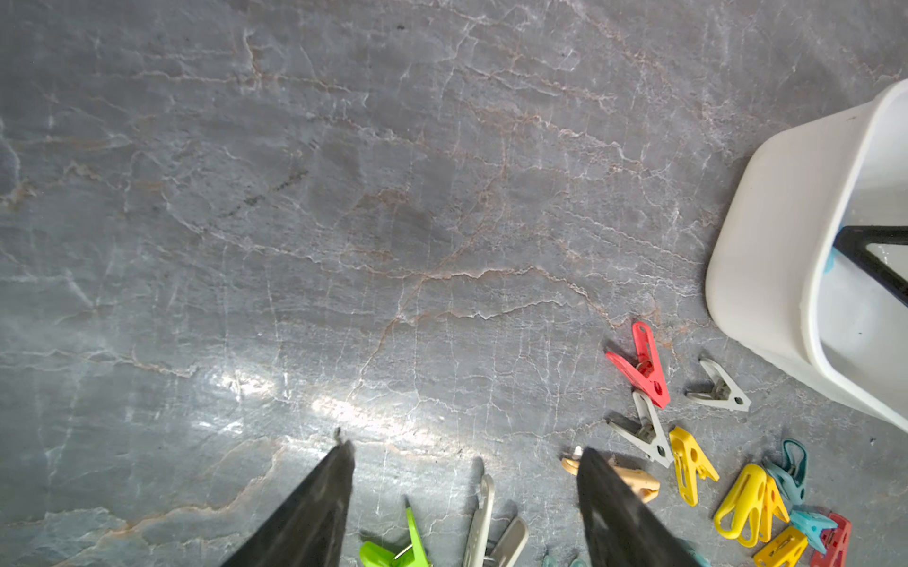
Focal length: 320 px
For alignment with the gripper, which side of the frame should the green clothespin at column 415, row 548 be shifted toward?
right
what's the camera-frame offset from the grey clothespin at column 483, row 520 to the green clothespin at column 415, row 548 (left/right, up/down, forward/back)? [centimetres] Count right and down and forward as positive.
-3.6, 1.0, -0.5
